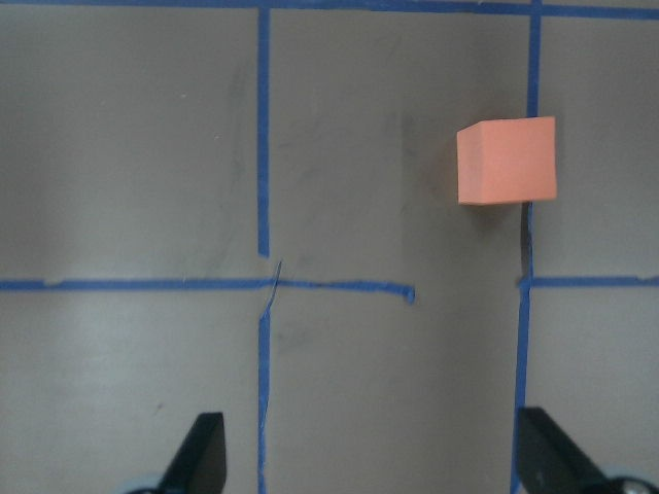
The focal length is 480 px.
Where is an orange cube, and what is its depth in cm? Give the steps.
Location: (507, 156)
Opposite edges: (458, 162), (554, 159)
Size in pixels = sqrt((554 - 458)**2 + (162 - 159)**2) = 96 px
Real size ~ 7.6 cm
Distance = focal length * real size / size in pixels = 480 * 7.6 / 96 = 38.0 cm
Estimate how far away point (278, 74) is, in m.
0.407
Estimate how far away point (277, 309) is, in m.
0.427
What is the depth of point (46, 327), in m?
0.418
